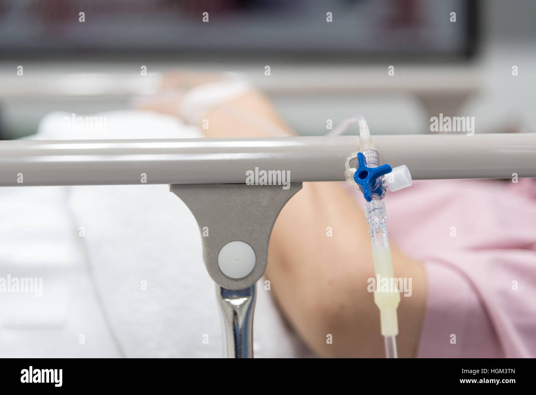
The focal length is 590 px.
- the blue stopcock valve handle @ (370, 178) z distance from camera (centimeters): 29.5
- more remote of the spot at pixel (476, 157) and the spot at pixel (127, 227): spot at pixel (127, 227)
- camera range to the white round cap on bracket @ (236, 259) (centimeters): 32.2
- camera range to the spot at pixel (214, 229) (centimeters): 32.2
